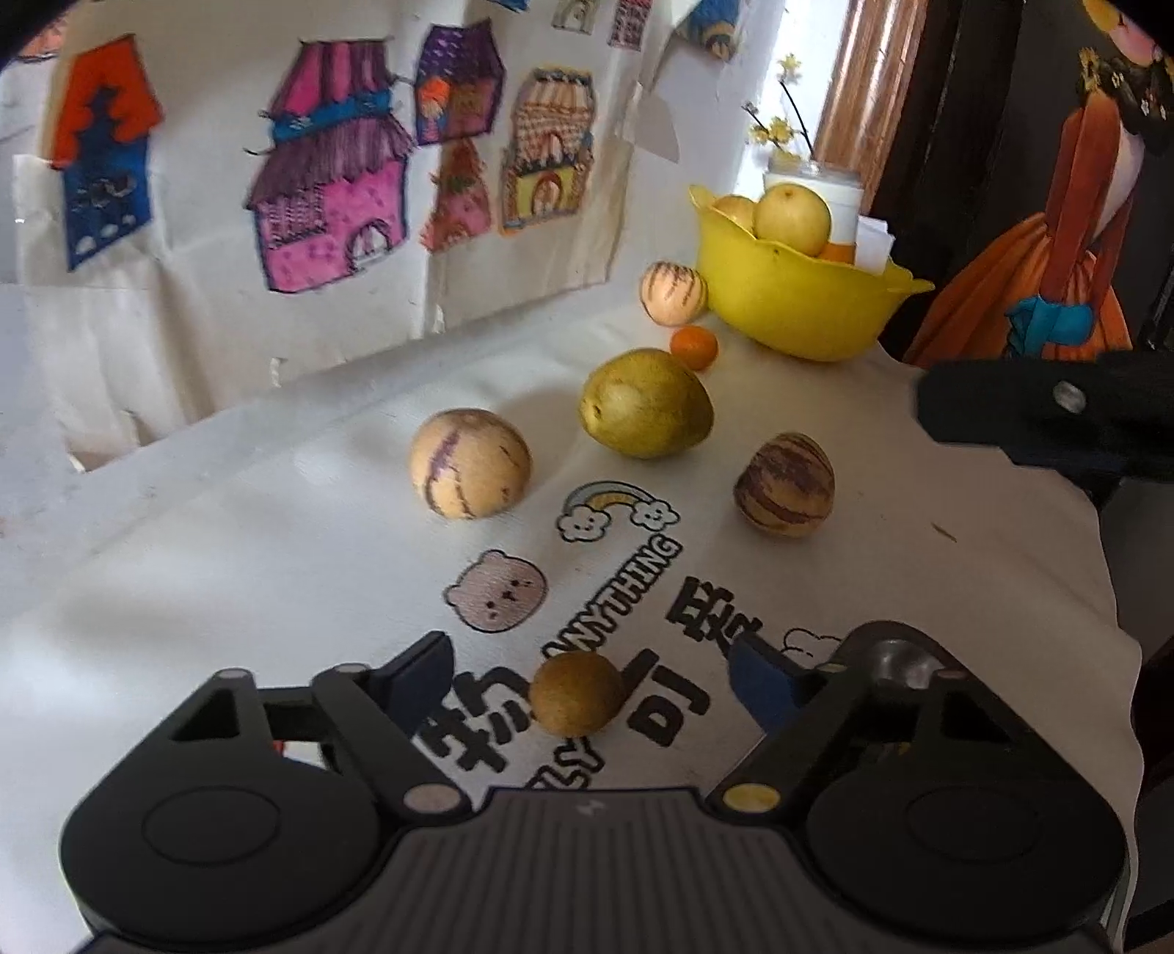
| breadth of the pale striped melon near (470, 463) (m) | 0.051 |
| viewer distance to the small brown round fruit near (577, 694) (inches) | 6.1 |
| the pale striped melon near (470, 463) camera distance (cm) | 20.5 |
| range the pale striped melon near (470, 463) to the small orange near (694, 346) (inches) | 8.4 |
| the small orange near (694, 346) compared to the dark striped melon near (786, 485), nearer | dark striped melon |
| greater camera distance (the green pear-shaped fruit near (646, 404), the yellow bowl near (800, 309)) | yellow bowl |
